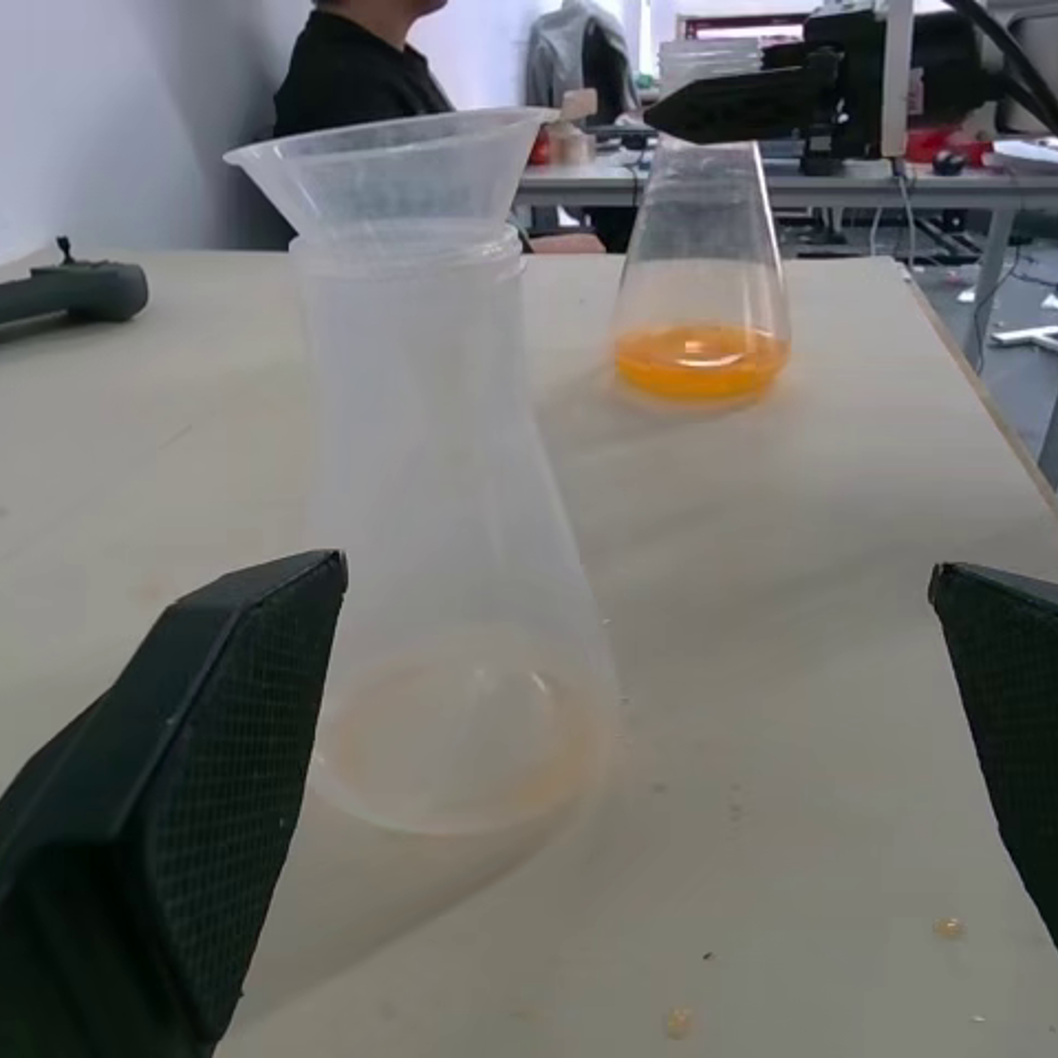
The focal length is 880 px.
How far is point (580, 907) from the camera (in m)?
0.179
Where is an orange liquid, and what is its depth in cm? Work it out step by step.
Pixel: (704, 362)
Opposite edges: (616, 362), (785, 362)
Size in the image = 785 − 616 = 169 px
True size ≈ 8.5 cm
Distance from the camera = focal length × true size ÷ size in the image = 880 × 8.5 ÷ 169 = 44.3 cm
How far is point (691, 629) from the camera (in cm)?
26.2
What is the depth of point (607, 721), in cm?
22.7
